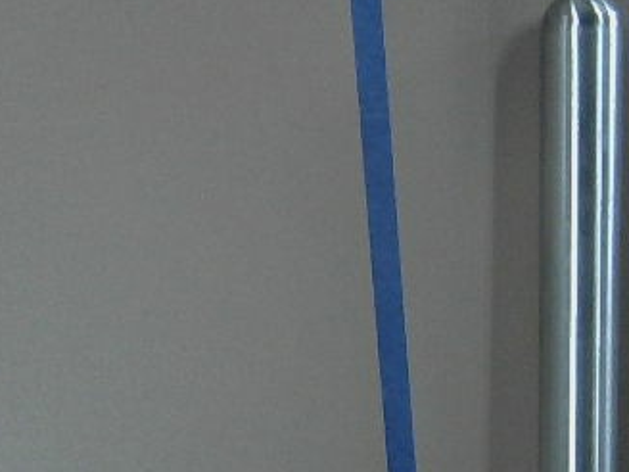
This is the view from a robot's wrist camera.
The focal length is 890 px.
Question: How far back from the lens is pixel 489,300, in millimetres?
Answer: Roughly 306 mm.

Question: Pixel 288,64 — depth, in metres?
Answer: Approximately 0.292 m.

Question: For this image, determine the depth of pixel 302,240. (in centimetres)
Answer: The camera is 29.9 cm from pixel 302,240.

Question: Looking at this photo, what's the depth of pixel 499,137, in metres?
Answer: Pixel 499,137 sits about 0.300 m away.

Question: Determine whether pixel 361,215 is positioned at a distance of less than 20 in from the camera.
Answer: yes

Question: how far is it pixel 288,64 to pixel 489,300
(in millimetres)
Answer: 104 mm

